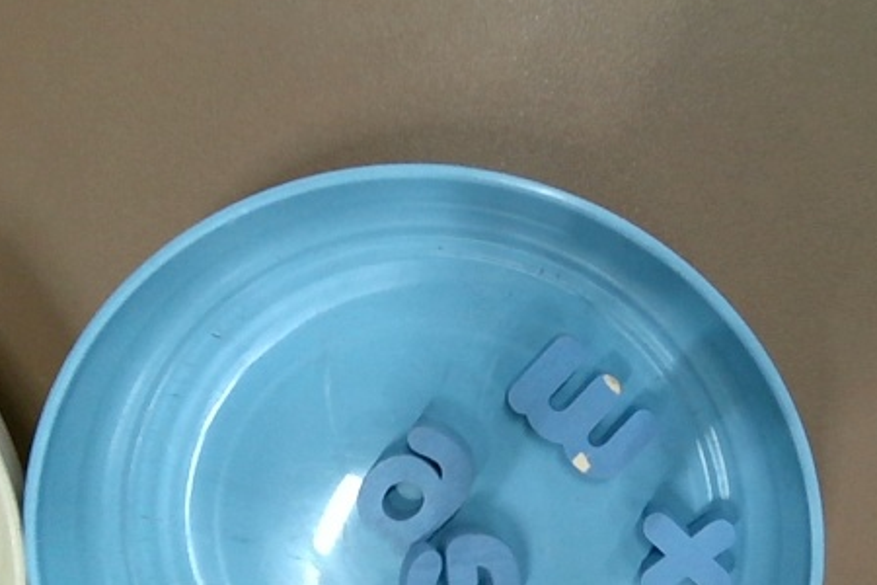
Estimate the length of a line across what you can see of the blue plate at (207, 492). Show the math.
True span ≈ 19.3 cm
Edge pixels: (24, 504), (819, 504)
Span in pixels = 819 - 24 = 795 px
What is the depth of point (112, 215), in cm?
19.7
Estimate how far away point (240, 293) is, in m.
0.191
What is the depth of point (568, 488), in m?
0.206
